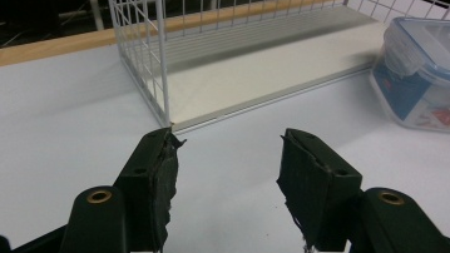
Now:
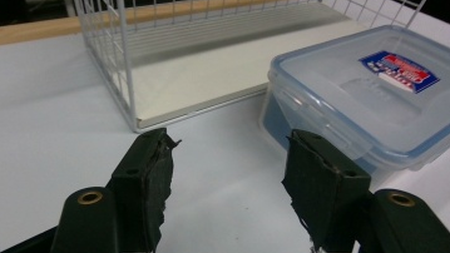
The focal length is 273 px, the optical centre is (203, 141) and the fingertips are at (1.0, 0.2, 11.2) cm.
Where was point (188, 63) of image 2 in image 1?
[216, 69]
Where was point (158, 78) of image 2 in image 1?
[188, 84]
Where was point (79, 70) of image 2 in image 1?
[113, 79]
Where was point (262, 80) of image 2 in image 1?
[289, 84]
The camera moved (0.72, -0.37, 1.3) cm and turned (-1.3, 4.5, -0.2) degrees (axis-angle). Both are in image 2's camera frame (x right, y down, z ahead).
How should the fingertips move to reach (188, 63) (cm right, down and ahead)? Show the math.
In image 1: (216, 69)
Lens distortion: small
Corrected for the turn = (216, 69) rotated by (1.3, -4.5, 0.2) degrees = (195, 62)
Shift in x = 195 - 188 = 7 px, too small to triangulate
Depth ≈ 30.1 cm
Right of the camera = (x - centre x) · depth / focal length = (188 - 203) · 30.1 / 273 = -1.7 cm
Down from the camera = (y - centre y) · depth / focal length = (63 - 141) · 30.1 / 273 = -8.6 cm
From the fingertips = (right, down, depth) - fingertips = (-1.7, -8.6, 30.1) - (1.0, 0.2, 11.2) = (-2.7, -8.8, 18.9) cm
Between the fingers? no
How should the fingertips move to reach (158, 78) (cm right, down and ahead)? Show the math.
In image 1: (188, 84)
Lens distortion: small
Corrected for the turn = (188, 84) rotated by (1.3, -4.5, 0.2) degrees = (166, 77)
Shift in x = 166 - 158 = 8 px, too small to triangulate
Depth ≈ 27.7 cm
Right of the camera = (x - centre x) · depth / focal length = (158 - 203) · 27.7 / 273 = -4.6 cm
Down from the camera = (y - centre y) · depth / focal length = (78 - 141) · 27.7 / 273 = -6.4 cm
From the fingertips = (right, down, depth) - fingertips = (-4.6, -6.4, 27.7) - (1.0, 0.2, 11.2) = (-5.6, -6.6, 16.5) cm
Between the fingers? no
